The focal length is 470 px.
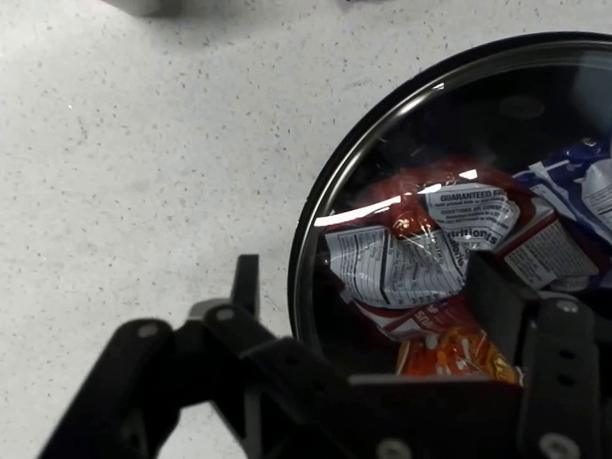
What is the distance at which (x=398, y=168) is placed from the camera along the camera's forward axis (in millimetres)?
260

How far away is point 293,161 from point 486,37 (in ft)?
0.47

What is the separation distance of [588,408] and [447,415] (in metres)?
0.02

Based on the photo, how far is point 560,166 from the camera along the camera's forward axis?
0.30 meters

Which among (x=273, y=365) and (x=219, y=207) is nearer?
(x=273, y=365)

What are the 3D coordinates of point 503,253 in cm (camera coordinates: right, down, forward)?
(10.6, 1.3, 25.6)

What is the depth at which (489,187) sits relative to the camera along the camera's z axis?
24.5 cm

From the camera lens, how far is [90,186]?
0.31m

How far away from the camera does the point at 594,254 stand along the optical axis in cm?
27.2

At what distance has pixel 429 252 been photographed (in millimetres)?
258

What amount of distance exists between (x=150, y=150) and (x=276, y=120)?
0.287 ft

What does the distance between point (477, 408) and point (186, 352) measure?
6.4 cm

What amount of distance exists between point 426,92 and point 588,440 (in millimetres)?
204

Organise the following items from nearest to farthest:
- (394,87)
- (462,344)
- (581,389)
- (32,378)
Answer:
1. (581,389)
2. (462,344)
3. (394,87)
4. (32,378)

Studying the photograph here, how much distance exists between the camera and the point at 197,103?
0.30 meters

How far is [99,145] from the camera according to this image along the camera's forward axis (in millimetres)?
305

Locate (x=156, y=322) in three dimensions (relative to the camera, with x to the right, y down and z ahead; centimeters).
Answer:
(-3.7, 2.3, 11.2)

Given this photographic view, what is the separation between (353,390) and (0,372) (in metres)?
0.37

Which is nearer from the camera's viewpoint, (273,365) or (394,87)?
(273,365)

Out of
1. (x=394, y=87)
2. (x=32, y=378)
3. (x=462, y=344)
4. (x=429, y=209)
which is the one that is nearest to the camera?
(x=429, y=209)

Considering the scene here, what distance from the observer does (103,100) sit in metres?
0.30

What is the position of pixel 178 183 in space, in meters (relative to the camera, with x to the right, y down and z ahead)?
(-0.088, -0.031, 0.314)

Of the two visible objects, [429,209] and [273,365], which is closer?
[273,365]
